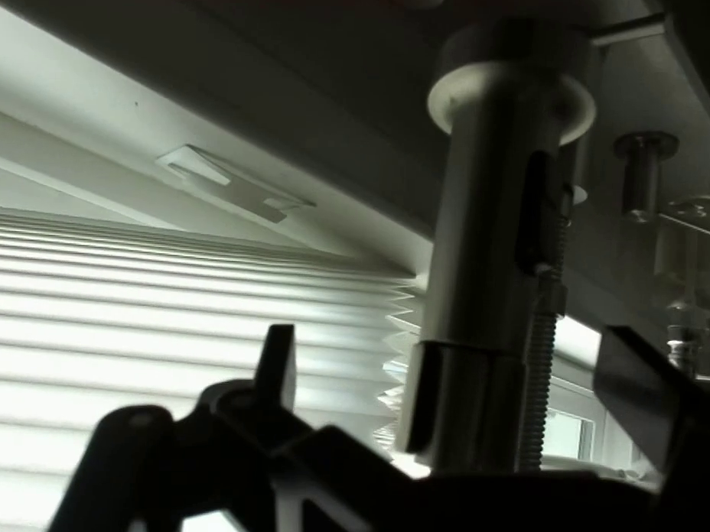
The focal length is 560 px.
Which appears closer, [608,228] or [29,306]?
[29,306]

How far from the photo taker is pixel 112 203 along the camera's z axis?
1.114 feet

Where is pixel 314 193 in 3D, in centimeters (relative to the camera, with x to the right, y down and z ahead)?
(-2.3, -4.2, 32.2)

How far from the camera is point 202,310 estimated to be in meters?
0.356

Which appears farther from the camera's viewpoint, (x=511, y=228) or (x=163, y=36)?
(x=511, y=228)

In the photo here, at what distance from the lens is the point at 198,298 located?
0.354 metres

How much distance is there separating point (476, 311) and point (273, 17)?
196 mm

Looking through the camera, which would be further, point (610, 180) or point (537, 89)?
point (610, 180)

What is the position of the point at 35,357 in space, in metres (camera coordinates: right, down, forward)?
(-0.202, 0.058, 0.348)

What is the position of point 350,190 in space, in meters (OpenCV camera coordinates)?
(-0.003, -0.043, 0.324)

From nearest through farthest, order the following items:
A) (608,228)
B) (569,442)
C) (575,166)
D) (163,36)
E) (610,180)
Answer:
(163,36) < (575,166) < (610,180) < (608,228) < (569,442)

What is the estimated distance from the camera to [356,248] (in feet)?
1.327

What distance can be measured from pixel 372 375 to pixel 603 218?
0.336 m

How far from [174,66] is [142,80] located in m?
0.019

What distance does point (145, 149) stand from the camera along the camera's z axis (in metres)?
0.299

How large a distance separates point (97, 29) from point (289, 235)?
17.9cm

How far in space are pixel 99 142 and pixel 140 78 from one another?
8.4 cm

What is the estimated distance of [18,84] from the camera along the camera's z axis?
24.8 cm

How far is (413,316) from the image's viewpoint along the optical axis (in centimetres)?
47.7

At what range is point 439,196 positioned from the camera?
0.404 meters

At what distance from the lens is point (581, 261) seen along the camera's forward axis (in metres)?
0.587

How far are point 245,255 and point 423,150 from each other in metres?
0.146

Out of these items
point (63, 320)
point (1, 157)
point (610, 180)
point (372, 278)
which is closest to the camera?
point (1, 157)
